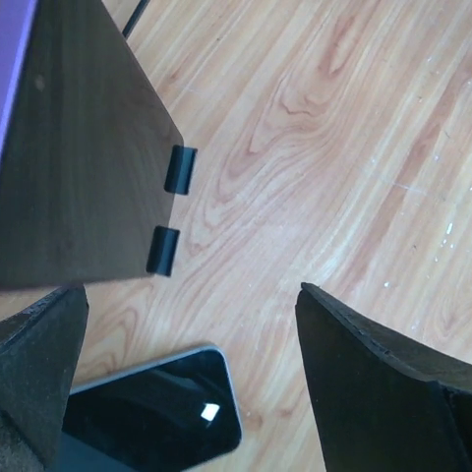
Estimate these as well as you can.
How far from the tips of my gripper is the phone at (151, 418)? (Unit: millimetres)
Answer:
139
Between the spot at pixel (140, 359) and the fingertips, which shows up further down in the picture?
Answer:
the spot at pixel (140, 359)
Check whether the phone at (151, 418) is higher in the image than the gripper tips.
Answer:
no
